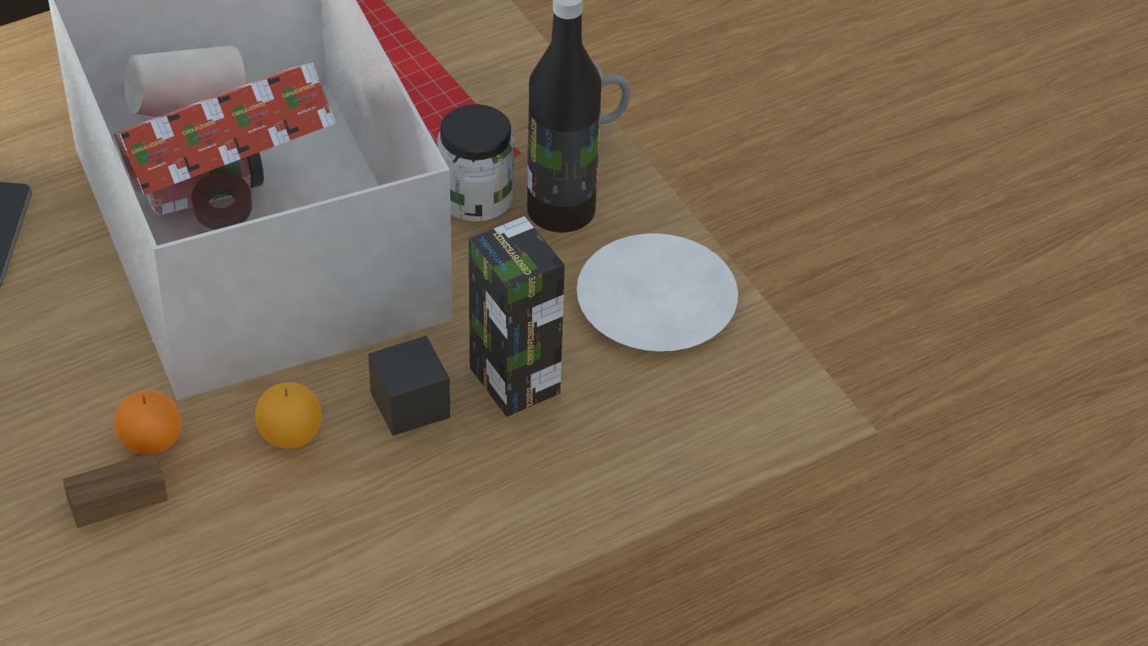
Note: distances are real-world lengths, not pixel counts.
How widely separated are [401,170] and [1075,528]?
3.842 ft

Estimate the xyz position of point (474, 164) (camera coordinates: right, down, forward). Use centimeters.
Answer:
(-10.6, -17.0, 246.9)

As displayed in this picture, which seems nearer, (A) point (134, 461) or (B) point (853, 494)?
(A) point (134, 461)

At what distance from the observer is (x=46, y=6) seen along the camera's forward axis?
3.033 m

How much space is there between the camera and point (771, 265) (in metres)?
3.430

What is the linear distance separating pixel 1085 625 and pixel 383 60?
4.107ft

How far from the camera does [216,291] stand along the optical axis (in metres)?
2.265

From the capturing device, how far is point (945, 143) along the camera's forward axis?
3.619 m

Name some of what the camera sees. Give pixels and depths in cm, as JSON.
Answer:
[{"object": "bottle", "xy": [563, 128], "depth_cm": 241.6}, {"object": "cube", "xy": [409, 385], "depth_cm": 229.3}]

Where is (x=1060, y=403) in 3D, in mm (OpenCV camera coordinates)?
(687, 114, 3262)

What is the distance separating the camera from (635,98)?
3669mm

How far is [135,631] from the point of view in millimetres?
2162

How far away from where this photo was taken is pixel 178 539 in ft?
7.336

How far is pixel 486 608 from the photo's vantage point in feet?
7.203

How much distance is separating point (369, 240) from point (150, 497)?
13.03 inches

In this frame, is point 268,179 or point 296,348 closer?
point 296,348

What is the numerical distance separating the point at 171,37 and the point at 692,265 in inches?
24.55

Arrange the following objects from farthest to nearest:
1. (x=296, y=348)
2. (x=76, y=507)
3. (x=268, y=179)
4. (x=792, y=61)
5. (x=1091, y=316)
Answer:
(x=792, y=61), (x=1091, y=316), (x=268, y=179), (x=296, y=348), (x=76, y=507)
